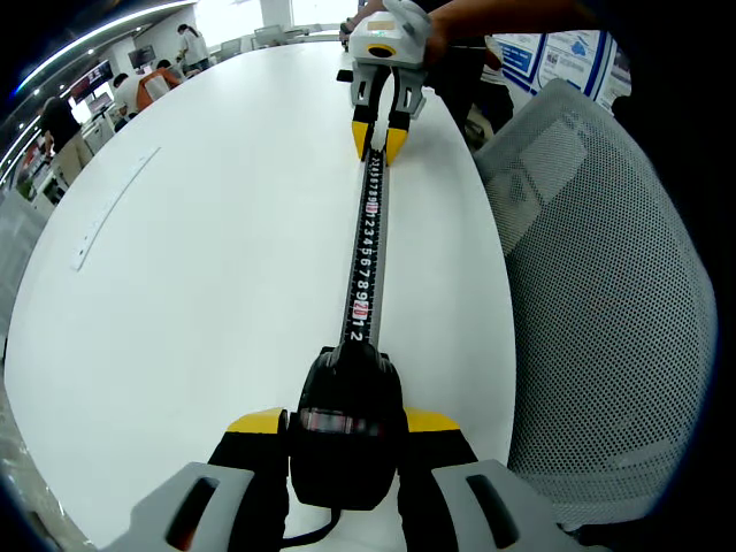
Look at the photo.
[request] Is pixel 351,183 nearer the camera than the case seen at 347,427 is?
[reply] nope
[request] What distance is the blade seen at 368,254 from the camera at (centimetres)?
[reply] approx. 20.4 cm
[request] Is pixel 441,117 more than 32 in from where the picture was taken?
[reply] nope
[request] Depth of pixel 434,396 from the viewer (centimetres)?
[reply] approx. 16.3 cm
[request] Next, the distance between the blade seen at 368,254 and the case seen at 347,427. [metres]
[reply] approx. 0.150 m
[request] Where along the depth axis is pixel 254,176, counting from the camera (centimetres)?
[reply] approx. 25.7 cm
